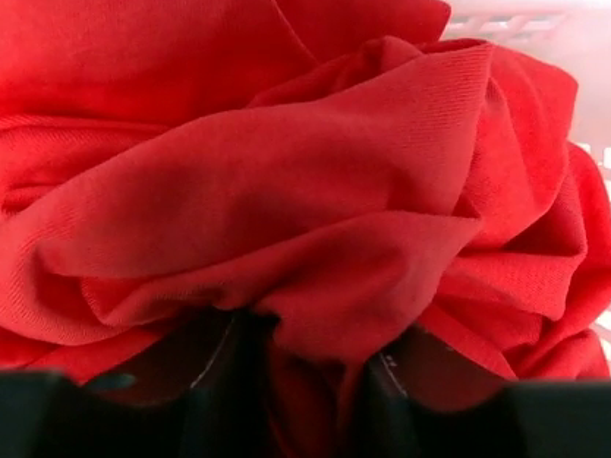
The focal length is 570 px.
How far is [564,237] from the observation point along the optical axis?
12.5 centimetres

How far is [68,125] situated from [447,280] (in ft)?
0.25

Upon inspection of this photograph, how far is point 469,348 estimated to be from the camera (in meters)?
0.12

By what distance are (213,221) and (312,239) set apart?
17 mm

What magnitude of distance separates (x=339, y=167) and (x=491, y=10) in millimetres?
67

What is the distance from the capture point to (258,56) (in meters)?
0.10

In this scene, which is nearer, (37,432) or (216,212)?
(37,432)

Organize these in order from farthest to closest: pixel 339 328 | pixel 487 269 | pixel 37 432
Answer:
pixel 487 269, pixel 339 328, pixel 37 432

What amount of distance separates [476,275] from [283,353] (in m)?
0.04

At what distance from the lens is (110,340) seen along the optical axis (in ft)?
0.36

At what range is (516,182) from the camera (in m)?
0.11

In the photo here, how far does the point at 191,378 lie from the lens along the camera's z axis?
0.253ft

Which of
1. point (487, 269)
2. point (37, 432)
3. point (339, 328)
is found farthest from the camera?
point (487, 269)

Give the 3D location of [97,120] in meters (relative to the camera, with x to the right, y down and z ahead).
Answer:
(-0.038, -0.020, 0.104)

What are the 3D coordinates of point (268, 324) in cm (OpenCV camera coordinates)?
(-0.7, 1.8, 10.7)

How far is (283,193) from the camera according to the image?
9.3 centimetres

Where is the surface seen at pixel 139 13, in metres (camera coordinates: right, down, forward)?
(-0.028, -0.036, 0.095)

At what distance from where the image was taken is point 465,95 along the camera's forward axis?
0.308 feet

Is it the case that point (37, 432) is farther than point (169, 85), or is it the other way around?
point (169, 85)

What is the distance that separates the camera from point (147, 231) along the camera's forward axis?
96 mm

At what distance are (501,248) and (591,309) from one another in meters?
0.04

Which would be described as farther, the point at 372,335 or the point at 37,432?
the point at 372,335

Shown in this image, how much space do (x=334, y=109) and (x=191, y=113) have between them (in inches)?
1.16
